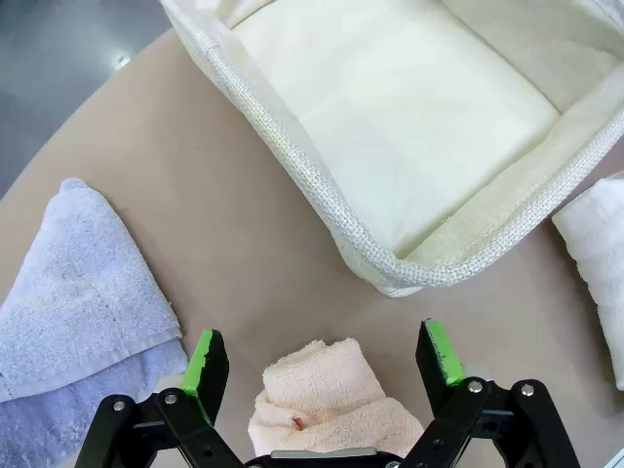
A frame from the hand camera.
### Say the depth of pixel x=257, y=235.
25.8 cm

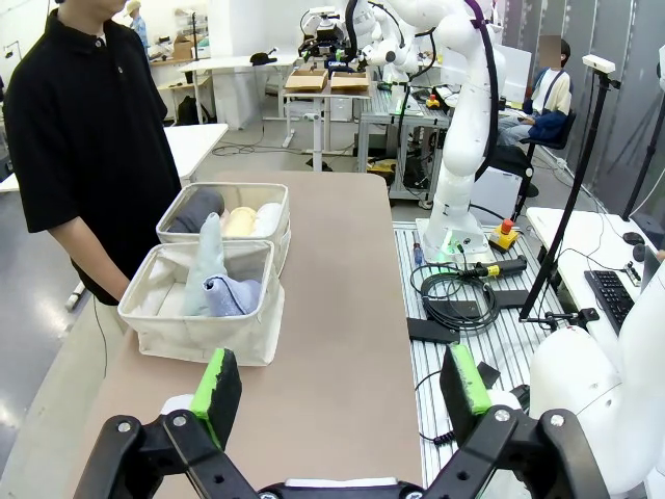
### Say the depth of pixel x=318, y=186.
120.0 cm

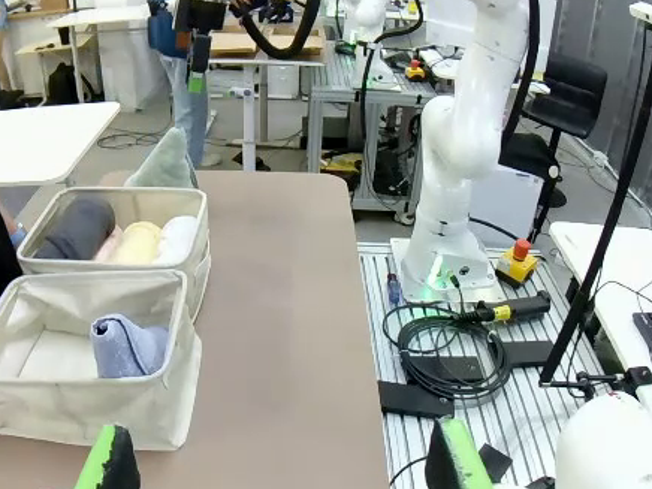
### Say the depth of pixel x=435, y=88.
242.9 cm

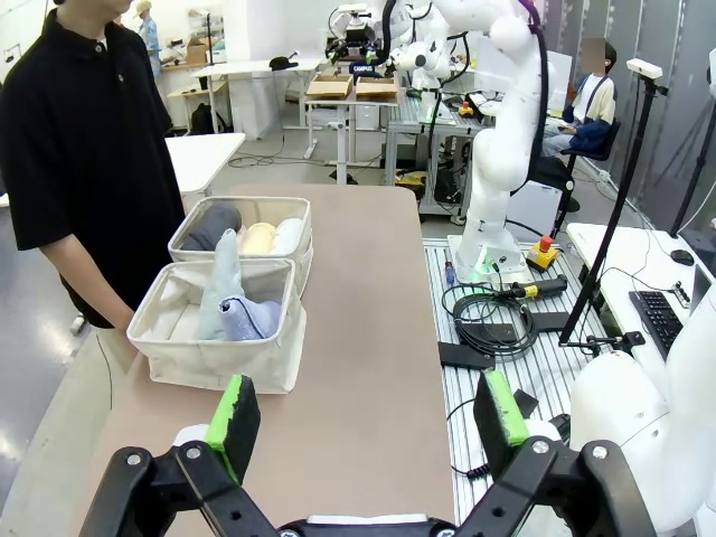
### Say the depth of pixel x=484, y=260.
112.9 cm

